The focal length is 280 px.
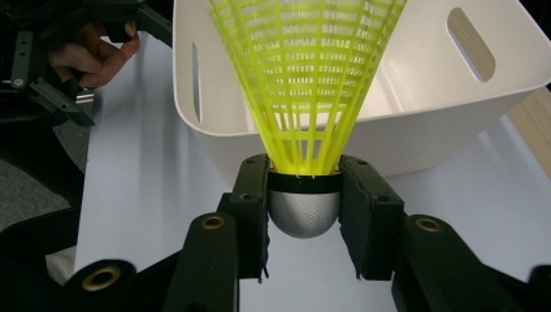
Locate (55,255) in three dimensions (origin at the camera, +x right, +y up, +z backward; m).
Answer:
(-0.306, -0.139, -0.390)

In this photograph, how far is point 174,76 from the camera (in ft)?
0.611

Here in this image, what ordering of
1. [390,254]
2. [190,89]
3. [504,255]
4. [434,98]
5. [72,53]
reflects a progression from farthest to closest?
[434,98] > [504,255] > [72,53] > [190,89] > [390,254]

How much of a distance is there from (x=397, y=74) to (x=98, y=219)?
391 millimetres

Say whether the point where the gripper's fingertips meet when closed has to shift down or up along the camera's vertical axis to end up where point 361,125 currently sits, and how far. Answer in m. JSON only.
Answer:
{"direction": "up", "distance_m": 0.025}

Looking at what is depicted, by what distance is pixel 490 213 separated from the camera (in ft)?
0.956

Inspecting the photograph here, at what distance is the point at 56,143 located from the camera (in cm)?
39.6

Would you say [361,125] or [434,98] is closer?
[361,125]

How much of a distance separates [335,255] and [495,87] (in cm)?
20.4

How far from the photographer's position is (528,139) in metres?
0.350

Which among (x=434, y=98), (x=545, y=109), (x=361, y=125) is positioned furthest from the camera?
(x=545, y=109)

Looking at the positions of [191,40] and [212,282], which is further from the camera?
[191,40]

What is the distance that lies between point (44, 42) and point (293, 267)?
28.1 centimetres

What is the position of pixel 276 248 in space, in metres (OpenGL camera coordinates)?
(0.001, -0.093, -0.281)

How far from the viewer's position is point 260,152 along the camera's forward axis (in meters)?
0.192

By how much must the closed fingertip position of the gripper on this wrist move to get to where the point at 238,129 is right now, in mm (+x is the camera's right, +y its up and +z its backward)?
(-52, 38, -224)

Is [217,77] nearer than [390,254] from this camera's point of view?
No

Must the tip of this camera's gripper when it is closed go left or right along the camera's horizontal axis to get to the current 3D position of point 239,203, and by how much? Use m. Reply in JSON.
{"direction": "left", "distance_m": 0.018}

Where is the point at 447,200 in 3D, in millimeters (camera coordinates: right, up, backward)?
(184, -48, -299)

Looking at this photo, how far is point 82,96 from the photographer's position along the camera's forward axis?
1.158 metres

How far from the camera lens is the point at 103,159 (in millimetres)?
328

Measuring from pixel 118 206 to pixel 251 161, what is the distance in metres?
0.265

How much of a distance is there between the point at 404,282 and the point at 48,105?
24.0cm

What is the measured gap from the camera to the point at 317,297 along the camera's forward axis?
26.1cm

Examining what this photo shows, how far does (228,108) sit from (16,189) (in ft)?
3.750

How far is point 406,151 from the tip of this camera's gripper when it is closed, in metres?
0.161

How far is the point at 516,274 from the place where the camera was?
0.872ft
